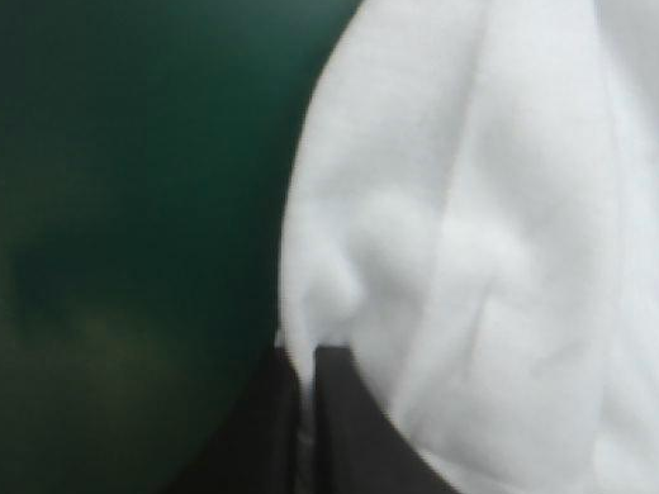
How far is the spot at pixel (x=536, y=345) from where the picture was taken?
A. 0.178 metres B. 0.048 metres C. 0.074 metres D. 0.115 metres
D
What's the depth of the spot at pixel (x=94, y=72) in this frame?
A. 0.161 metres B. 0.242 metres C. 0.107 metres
C
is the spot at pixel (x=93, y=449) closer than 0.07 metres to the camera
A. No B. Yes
A
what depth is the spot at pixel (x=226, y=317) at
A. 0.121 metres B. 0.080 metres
A
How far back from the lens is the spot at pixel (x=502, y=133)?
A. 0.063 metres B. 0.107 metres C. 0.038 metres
B
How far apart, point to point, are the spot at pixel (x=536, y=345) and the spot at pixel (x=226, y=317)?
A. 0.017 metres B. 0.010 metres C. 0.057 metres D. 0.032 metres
C
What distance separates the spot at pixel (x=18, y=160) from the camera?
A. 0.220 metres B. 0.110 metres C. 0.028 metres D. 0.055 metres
B
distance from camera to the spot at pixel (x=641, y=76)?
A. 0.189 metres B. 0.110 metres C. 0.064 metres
B
